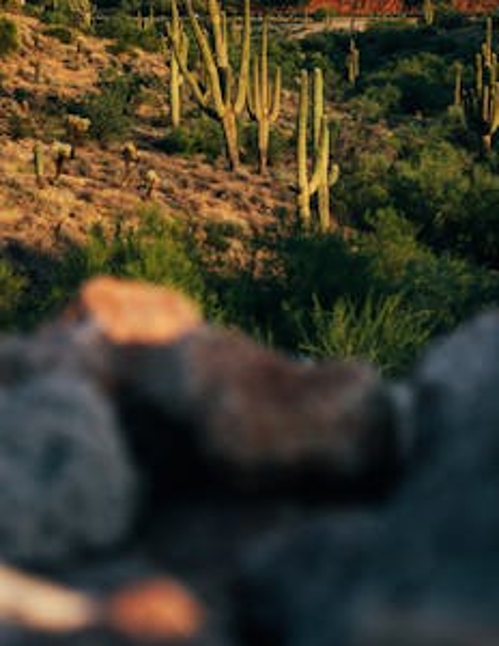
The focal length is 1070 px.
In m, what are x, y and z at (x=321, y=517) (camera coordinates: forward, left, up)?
(2.65, -0.17, -0.46)

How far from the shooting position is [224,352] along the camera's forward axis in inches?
113

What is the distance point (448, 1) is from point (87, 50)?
25.4 meters

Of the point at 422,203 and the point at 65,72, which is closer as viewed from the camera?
the point at 422,203

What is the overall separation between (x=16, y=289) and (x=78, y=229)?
5.65 meters

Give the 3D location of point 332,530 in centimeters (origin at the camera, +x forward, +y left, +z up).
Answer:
(238, -18, -44)

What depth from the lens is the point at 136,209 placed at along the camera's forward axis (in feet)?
53.1

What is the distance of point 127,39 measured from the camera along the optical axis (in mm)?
33464

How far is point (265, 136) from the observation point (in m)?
20.6

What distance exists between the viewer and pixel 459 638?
1643 millimetres

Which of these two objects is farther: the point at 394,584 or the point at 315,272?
the point at 315,272

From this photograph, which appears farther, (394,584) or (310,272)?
(310,272)

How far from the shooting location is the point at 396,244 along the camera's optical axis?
43.1ft

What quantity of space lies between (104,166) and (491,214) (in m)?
7.14

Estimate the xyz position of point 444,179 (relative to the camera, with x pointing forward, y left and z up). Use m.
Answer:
(18.08, -3.30, 2.42)

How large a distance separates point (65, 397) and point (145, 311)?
617mm

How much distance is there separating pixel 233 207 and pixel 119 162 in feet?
10.3

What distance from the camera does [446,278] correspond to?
10922 millimetres

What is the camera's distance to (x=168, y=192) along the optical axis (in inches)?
715

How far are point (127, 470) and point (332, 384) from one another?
58cm

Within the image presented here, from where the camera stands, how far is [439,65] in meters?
34.1

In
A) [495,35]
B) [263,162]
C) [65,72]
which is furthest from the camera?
[495,35]

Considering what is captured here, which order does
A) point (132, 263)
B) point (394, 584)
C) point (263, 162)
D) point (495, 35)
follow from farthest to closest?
point (495, 35) > point (263, 162) > point (132, 263) > point (394, 584)
